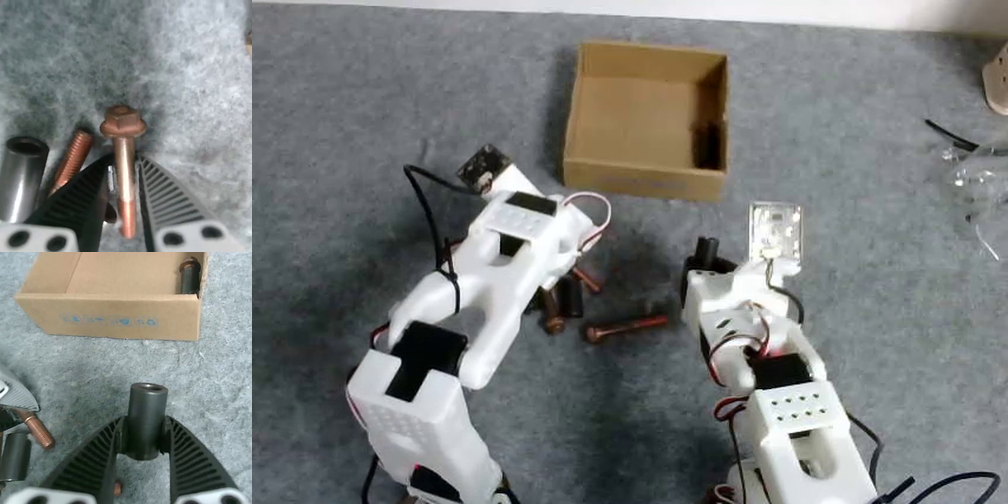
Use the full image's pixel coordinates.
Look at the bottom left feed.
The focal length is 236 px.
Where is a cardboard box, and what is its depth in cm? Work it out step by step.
Position in the image: (114, 321)
Edge pixels: (15, 296), (201, 296)
Apparent size = 201 - 15 = 186 px
Real size ≈ 14.9 cm
Depth = focal length × real size / apparent size = 236 × 14.9 / 186 = 18.9 cm
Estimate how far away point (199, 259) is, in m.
0.249
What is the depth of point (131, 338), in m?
0.218
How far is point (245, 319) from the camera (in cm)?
20.9
